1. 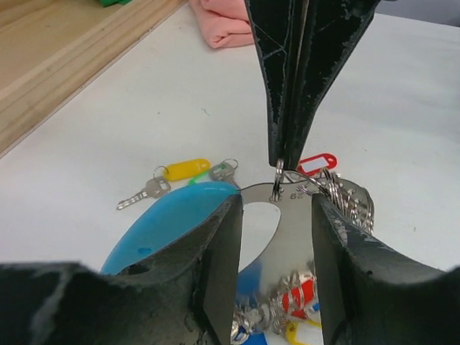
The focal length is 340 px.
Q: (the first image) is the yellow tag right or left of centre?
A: Right
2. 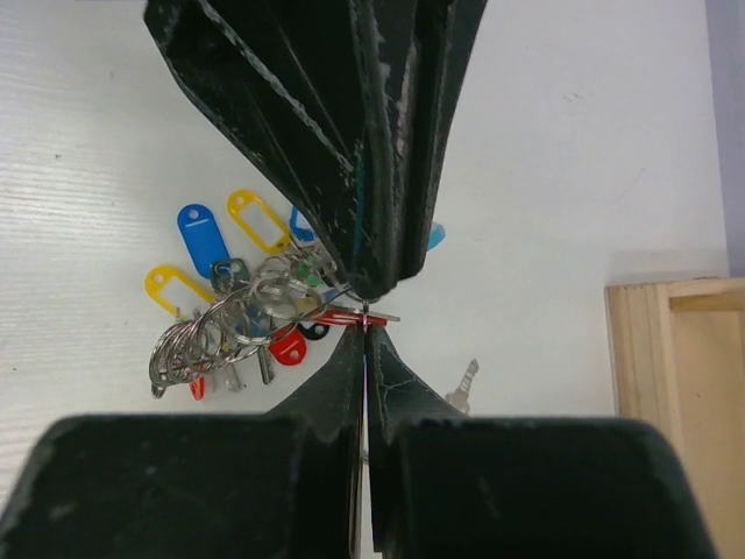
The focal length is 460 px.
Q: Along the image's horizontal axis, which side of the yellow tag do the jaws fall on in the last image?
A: Right
